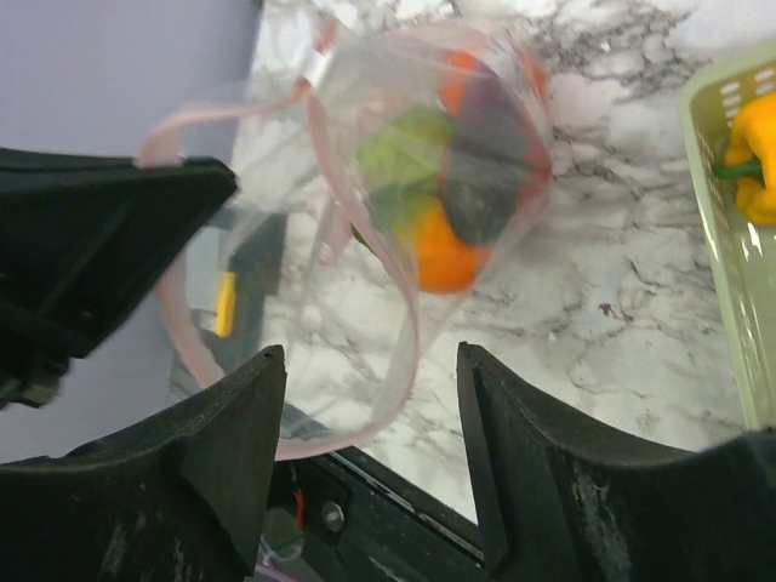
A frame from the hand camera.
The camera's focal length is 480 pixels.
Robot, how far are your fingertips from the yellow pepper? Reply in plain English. The yellow pepper sits 23.6cm from the gripper's fingertips.
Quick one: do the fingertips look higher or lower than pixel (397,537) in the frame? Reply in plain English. In the frame, the fingertips appear higher than pixel (397,537).
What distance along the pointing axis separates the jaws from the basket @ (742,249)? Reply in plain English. Looking down the gripper's axis, the fingertips are behind the basket by 13.1cm.
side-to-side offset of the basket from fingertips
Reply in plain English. The lateral offset of the basket from the gripper fingertips is 22.9cm to the right.
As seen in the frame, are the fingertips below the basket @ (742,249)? Yes.
